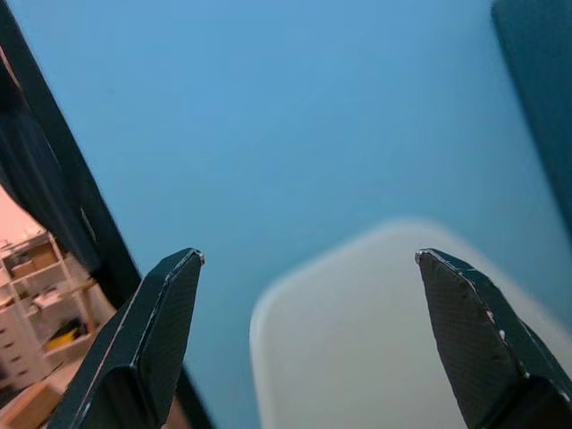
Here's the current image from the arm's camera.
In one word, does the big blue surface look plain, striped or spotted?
Plain

I need to know which is nearer the camera, the spot at (499, 399) or the spot at (175, 93). Use a full sentence.
Between the spot at (499, 399) and the spot at (175, 93), the one more in the foreground is the spot at (499, 399).

Tell me the distance from the viewpoint to the spot at (167, 143). (in cm) Use a full sentence.
The spot at (167, 143) lies at roughly 35.0 centimeters from the camera.

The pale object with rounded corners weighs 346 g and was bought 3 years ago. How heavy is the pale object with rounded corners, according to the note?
The pale object with rounded corners weighs 346 g.

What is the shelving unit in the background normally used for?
It is normally used for storing things and keeping them organised.

Where along the depth axis is the spot at (175, 267), counting from the camera? (in cm) Use a full sentence.
The camera is separated from the spot at (175, 267) by 9.2 centimeters.

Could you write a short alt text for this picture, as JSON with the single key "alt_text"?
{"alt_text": "Two dark gripper fingers in front of a blue surface and a pale, rounded-corner object, with a cluttered room at the lower left"}

